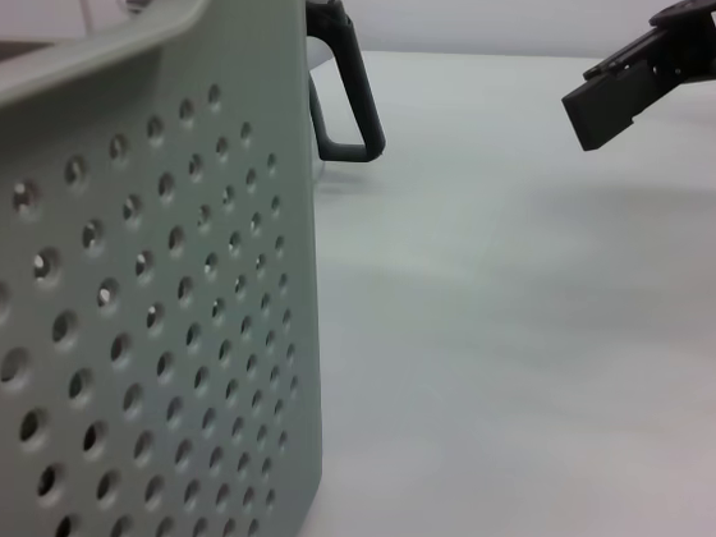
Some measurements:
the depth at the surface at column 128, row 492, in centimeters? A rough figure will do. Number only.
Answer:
13
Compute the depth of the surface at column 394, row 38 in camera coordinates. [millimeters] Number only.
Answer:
813
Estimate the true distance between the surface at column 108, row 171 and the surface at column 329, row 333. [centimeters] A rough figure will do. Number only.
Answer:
22
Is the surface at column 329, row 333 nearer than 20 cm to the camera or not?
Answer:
no
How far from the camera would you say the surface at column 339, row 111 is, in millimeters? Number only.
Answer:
598
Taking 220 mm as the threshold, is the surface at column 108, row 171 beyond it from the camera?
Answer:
no
